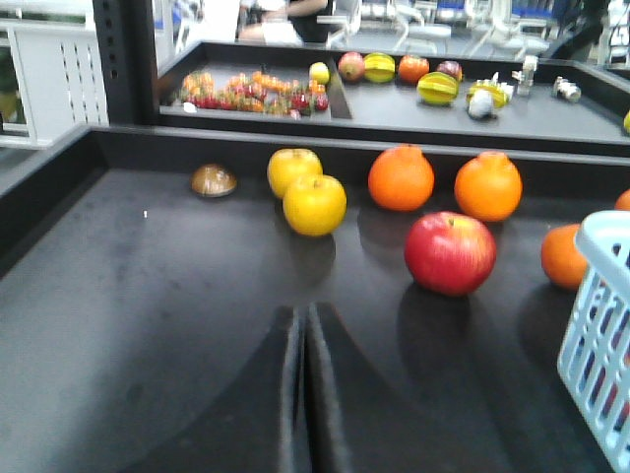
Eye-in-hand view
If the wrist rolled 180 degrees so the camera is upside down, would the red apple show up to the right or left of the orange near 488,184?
Right.
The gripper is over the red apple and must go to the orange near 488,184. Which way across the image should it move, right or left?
Right.
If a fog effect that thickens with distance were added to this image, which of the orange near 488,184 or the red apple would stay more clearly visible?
The orange.
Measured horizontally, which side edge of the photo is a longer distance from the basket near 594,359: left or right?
Left.
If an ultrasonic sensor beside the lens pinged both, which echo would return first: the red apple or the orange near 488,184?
The orange.
